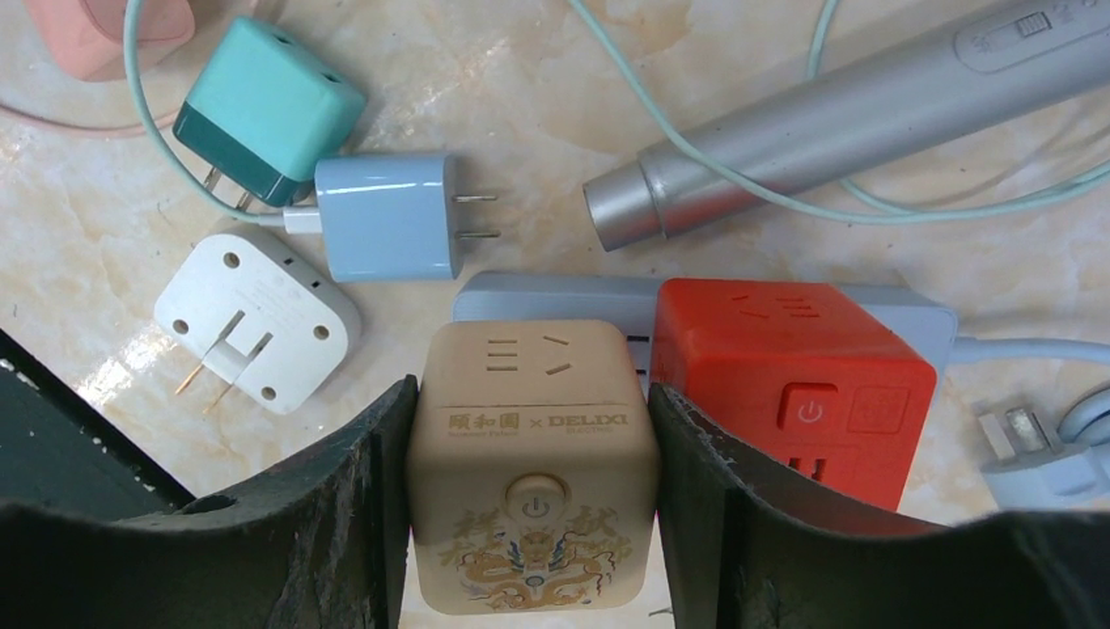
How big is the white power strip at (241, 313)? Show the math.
Physical size ≈ 6.4 cm
Opposite edges: (182, 265), (323, 380)
Size in the image = √((323 − 182)² + (380 − 265)²) = 182 px
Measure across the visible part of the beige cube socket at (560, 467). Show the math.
Physical size ≈ 5.2 cm
Opposite edges: (407, 467), (657, 467)
Size in the image = 657 − 407 = 250 px
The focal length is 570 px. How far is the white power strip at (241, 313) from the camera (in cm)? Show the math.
Distance = focal length × physical size / size in the image = 570 × 6.4 / 182 = 20.0 cm
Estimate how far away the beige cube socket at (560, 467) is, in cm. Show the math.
Distance = focal length × physical size / size in the image = 570 × 5.2 / 250 = 11.9 cm
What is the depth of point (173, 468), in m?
0.253
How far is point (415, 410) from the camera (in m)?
0.131
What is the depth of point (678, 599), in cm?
12.3
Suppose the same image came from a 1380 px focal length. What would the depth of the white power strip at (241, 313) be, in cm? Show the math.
Distance = focal length × physical size / size in the image = 1380 × 6.4 / 182 = 48.5 cm
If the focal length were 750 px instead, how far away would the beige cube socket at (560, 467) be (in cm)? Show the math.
Distance = focal length × physical size / size in the image = 750 × 5.2 / 250 = 15.6 cm
